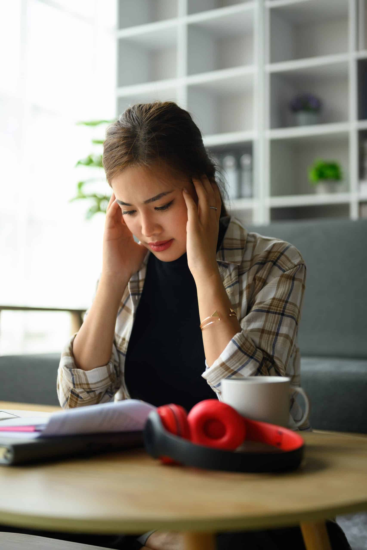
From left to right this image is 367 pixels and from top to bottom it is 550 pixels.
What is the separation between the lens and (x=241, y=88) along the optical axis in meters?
3.76

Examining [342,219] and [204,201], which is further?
[342,219]

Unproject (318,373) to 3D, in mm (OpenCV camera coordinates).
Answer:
(419, 305, 1751)

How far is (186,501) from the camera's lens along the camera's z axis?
49 centimetres

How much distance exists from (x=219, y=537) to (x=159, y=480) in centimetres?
37

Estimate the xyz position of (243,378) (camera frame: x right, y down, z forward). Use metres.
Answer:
(0.08, 0.13, 0.72)

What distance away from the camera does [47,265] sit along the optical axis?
4270mm

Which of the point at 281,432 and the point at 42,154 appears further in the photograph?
the point at 42,154

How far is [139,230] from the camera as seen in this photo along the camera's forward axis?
117cm

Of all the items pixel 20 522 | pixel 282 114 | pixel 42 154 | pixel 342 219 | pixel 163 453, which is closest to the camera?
pixel 20 522

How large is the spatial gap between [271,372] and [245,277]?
234 mm

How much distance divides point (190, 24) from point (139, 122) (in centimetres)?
285

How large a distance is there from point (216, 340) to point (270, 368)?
0.13 m

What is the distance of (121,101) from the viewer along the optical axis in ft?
13.1

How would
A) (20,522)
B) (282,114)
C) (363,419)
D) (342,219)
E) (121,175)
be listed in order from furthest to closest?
(282,114)
(342,219)
(363,419)
(121,175)
(20,522)

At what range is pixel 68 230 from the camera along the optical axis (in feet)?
14.4

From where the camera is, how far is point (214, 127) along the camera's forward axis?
3920 millimetres

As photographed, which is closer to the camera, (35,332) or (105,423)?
(105,423)

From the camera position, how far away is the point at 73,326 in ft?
7.98

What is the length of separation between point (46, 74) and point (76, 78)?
1.05ft

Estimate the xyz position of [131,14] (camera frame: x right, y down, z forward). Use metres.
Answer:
(-0.37, -1.84, 3.98)

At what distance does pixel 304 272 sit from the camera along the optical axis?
1162 mm

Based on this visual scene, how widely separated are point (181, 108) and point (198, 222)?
28 centimetres
